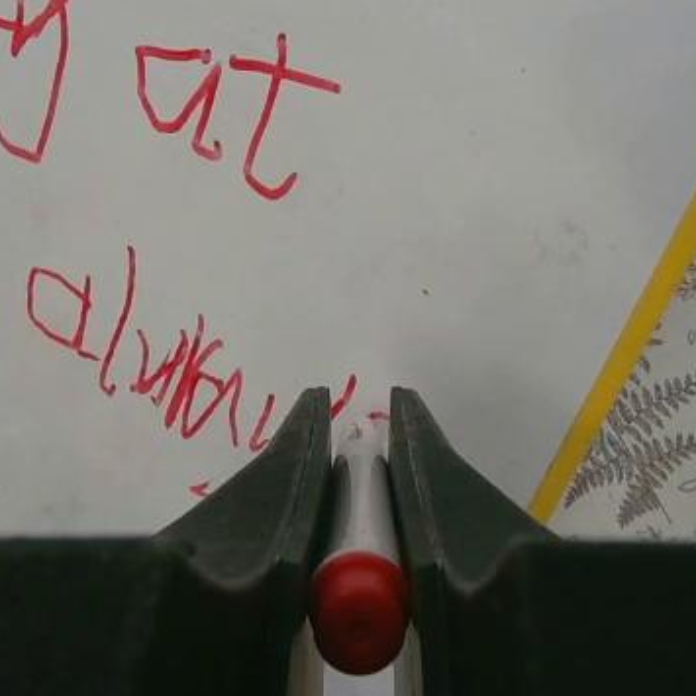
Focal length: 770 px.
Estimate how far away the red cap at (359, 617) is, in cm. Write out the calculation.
Real size ≈ 1.3 cm
Edges: (359, 551), (359, 673)
Apparent size = 673 − 551 = 122 px
Distance = focal length × real size / apparent size = 770 × 1.3 / 122 = 8.2 cm
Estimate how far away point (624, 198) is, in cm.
16.1
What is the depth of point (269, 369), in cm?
21.0
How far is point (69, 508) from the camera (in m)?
0.26
